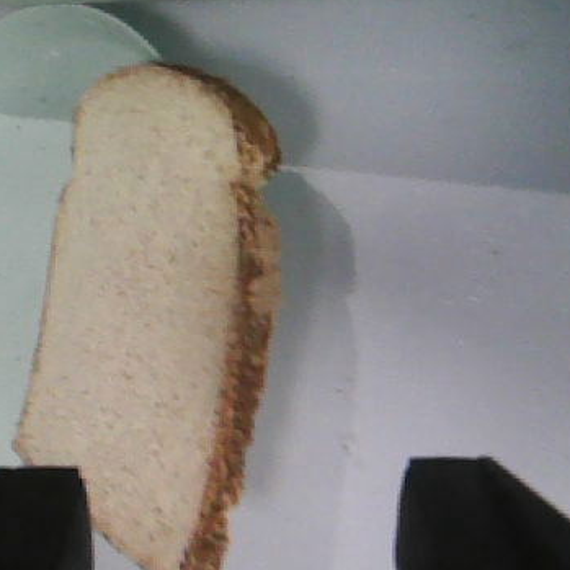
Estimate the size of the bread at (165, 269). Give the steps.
True size ≈ 13.6 cm
Endpoints: (115, 546), (201, 71)
Apparent size = √((201 − 115)² + (546 − 71)²) = 483 px
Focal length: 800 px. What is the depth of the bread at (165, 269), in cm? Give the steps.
Distance from the camera = focal length × true size / apparent size = 800 × 13.6 / 483 = 22.5 cm
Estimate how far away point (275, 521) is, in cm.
24.5
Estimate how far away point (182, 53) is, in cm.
27.1
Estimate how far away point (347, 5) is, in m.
0.234
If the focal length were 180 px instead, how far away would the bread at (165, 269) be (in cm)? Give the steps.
Distance from the camera = focal length × true size / apparent size = 180 × 13.6 / 483 = 5.1 cm
